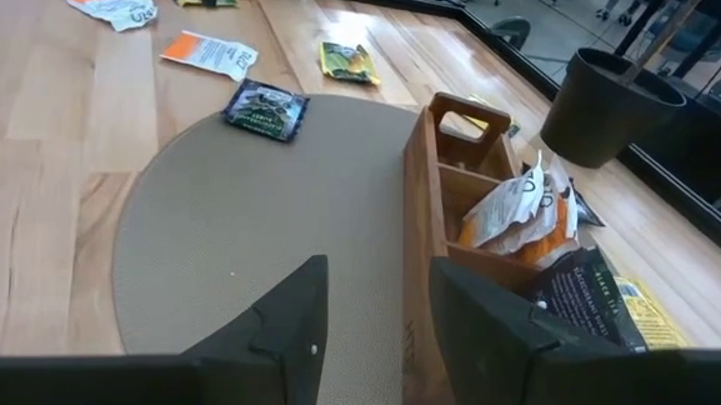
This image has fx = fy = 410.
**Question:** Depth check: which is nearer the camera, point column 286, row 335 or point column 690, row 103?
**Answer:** point column 286, row 335

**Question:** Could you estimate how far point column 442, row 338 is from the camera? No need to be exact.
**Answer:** around 10 cm

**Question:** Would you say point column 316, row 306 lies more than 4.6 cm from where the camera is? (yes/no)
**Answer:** yes

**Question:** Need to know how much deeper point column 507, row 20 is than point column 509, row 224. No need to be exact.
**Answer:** around 46 cm

